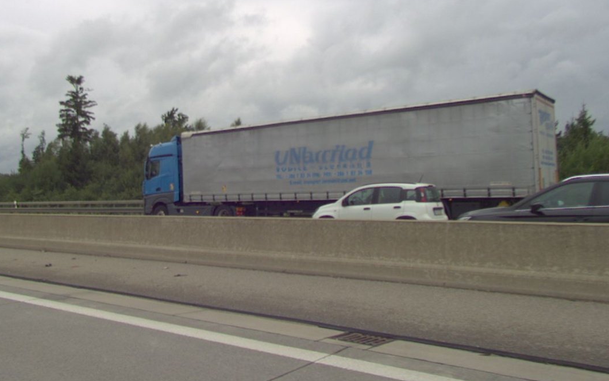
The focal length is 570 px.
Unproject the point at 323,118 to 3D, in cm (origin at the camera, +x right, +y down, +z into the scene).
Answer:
(59, -244, 2028)

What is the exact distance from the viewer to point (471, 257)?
815 cm

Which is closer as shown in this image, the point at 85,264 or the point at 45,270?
the point at 45,270

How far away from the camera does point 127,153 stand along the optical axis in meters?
72.8

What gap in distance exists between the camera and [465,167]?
17790 mm

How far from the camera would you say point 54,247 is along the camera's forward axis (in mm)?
13318

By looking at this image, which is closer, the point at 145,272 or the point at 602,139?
the point at 145,272

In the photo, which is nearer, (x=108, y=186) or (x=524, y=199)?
(x=524, y=199)

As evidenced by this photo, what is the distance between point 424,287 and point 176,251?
5.03 meters

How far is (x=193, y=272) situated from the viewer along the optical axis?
33.4 feet

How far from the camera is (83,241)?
1280cm

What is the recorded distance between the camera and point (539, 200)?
55.0 feet

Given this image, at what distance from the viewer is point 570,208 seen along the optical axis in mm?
16656

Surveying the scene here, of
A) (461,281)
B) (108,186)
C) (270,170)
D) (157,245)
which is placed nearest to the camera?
(461,281)

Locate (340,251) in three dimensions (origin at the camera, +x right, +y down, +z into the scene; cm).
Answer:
(54, 93, 916)

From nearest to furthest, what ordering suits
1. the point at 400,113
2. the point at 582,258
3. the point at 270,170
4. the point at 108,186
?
the point at 582,258, the point at 400,113, the point at 270,170, the point at 108,186

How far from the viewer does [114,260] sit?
39.1 feet

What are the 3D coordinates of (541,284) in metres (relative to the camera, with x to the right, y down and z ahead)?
(2.87, 1.12, 7.59)

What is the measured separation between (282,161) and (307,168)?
1.08 meters

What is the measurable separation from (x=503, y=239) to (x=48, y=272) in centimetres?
813

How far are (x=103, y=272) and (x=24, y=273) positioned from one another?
175 cm

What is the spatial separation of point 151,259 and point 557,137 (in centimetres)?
1135

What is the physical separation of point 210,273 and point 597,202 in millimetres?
11059
